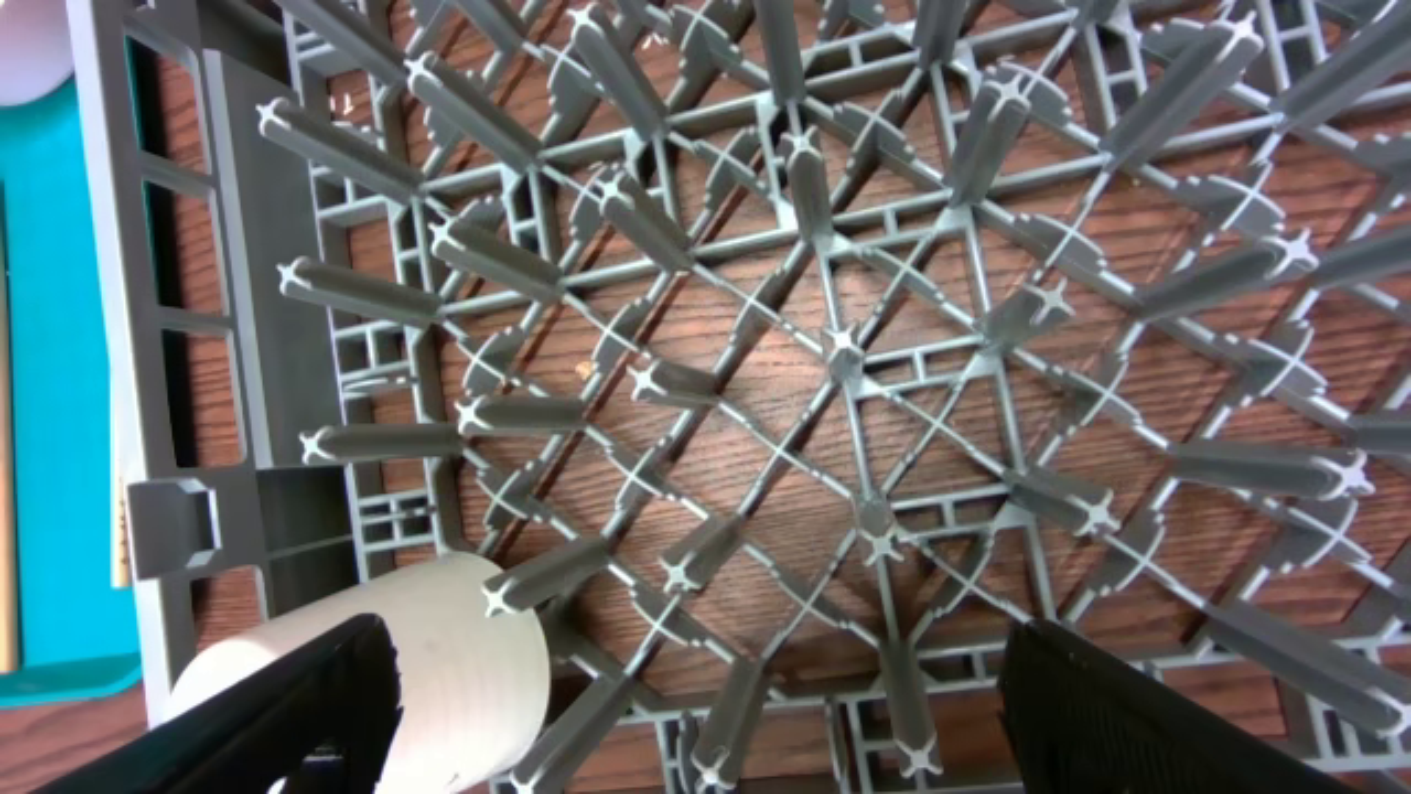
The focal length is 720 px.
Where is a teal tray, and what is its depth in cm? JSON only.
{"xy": [80, 660], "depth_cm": 33.7}
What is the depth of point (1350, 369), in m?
0.24
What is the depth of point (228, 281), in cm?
25.6
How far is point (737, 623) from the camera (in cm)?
27.7
